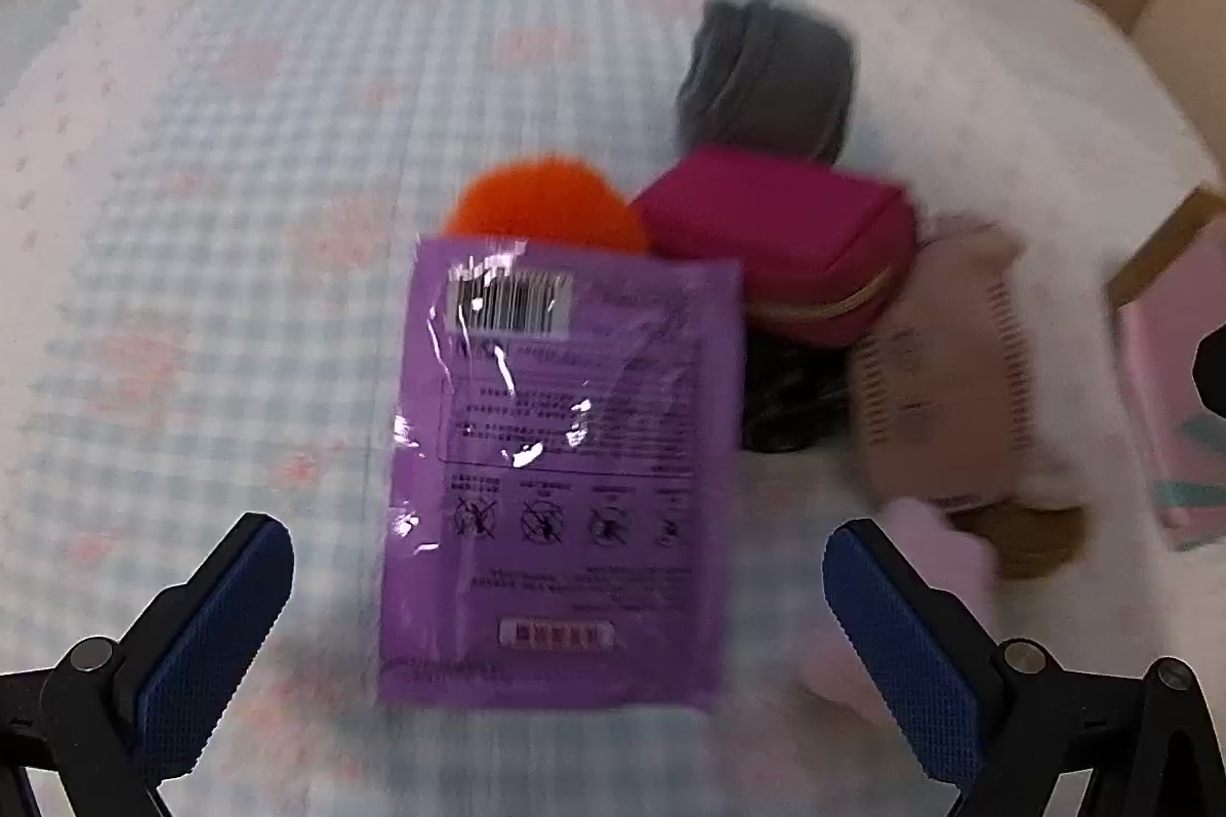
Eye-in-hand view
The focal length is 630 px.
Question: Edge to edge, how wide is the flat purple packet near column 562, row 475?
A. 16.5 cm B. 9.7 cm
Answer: B.

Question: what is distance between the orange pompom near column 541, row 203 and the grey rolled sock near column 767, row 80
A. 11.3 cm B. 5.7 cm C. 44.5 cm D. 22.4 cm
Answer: A.

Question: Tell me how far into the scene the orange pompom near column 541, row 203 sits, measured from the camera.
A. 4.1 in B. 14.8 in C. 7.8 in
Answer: C.

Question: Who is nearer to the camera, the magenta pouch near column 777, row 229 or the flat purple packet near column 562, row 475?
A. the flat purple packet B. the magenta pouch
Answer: A.

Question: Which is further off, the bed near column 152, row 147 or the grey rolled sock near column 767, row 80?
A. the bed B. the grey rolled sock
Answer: A.

